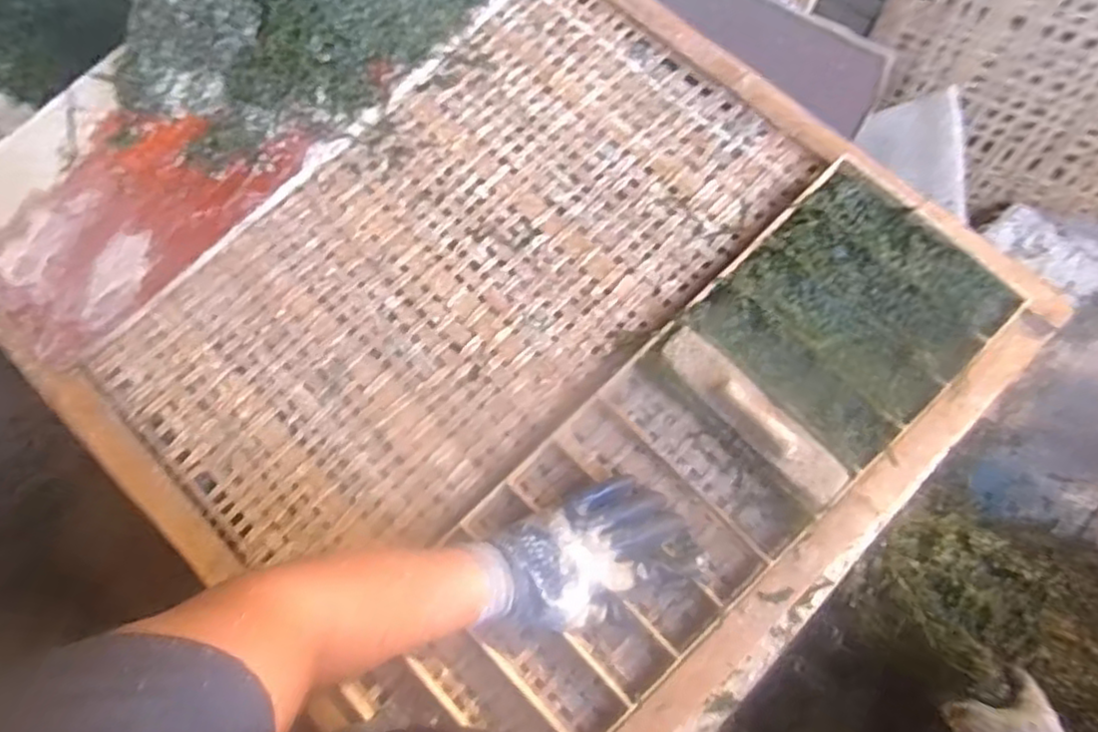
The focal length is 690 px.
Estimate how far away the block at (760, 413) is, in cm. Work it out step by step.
Opposite edges: (670, 334), (837, 496)
Actual size ~ 21.8 cm
Apparent size = sqrt((837 - 670)**2 + (496 - 334)**2) = 233 px
Distance from the camera = focal length * actual size / apparent size = 690 * 21.8 / 233 = 64.6 cm
